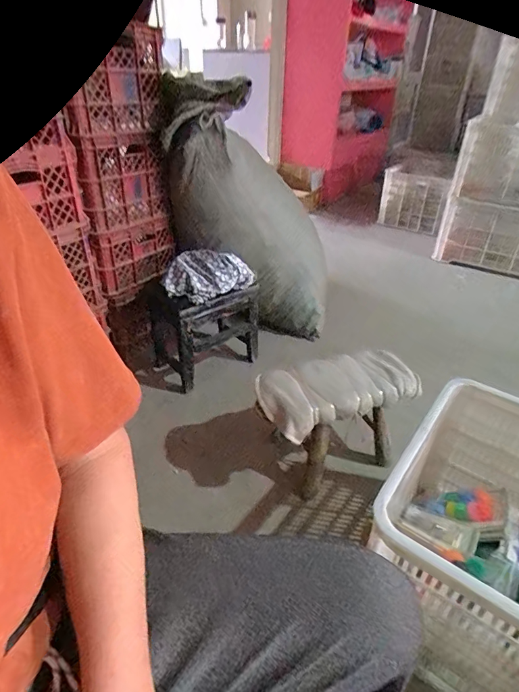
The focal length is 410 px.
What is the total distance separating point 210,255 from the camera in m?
1.22

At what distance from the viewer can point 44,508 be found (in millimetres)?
263

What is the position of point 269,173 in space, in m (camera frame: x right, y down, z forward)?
(0.035, -0.575, 1.382)

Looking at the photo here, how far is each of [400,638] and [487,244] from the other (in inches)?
83.39

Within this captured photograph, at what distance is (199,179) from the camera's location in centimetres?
119.9

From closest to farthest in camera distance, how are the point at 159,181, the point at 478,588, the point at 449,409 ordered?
the point at 478,588
the point at 449,409
the point at 159,181

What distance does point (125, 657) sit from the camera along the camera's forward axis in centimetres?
28.6

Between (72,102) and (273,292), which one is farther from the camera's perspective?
(273,292)

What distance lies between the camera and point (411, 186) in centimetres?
249.8

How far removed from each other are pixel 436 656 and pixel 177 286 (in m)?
0.98

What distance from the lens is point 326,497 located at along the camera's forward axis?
0.97 metres

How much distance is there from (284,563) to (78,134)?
105.1 cm

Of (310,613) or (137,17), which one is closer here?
(310,613)

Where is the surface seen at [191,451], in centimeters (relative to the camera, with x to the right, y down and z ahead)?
(-17.4, 26.9, 106.1)

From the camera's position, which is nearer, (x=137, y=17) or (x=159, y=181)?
(x=137, y=17)

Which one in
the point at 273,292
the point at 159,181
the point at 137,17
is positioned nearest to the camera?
the point at 137,17

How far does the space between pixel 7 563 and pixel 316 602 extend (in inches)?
10.00

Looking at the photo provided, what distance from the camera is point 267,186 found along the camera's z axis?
1.36 metres

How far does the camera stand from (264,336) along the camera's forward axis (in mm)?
1483

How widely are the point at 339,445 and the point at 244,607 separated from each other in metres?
0.80

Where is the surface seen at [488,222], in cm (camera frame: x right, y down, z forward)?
(108.2, -58.4, 196.3)

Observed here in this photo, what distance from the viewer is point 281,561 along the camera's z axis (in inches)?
15.40

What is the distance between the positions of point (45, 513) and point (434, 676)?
695 millimetres
